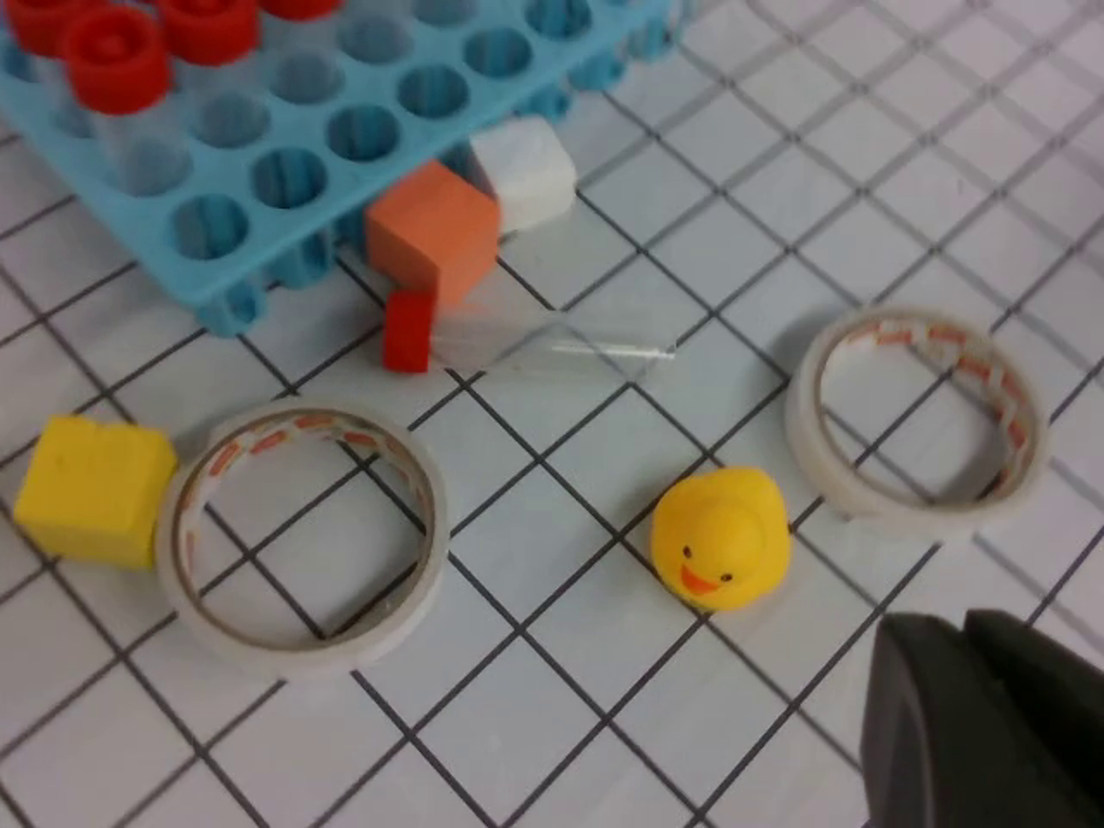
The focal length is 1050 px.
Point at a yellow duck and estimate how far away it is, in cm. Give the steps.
Position in the image: (718, 521)
Opposite edges: (651, 550), (787, 530)
Span in the image = √((787 - 651)² + (550 - 530)²) = 137 px
Actual span ≈ 4.6 cm
Depth = focal length × actual span / span in the image = 1050 × 4.6 / 137 = 35.3 cm
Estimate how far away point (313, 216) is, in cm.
36.1
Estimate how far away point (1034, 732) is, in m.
0.09
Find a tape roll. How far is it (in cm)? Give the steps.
Position in the image: (259, 432)
Opposite edges: (159, 519), (445, 560)
Span in the image = √((445 - 159)² + (560 - 519)²) = 289 px
Actual span ≈ 9.1 cm
Depth = focal length × actual span / span in the image = 1050 × 9.1 / 289 = 33.1 cm
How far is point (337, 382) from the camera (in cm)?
38.8
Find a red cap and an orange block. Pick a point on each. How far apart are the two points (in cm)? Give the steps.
Red cap: at (112, 50), depth ≈ 31.9 cm
Orange block: at (432, 228), depth ≈ 38.4 cm
Offset across the image ≈ 9.7 cm
Depth offset = 38.4 - 31.9 = 6.5 cm
Total distance = √(offset across the image² + depth offset²) = √(9.7² + 6.5²) = 11.7 cm
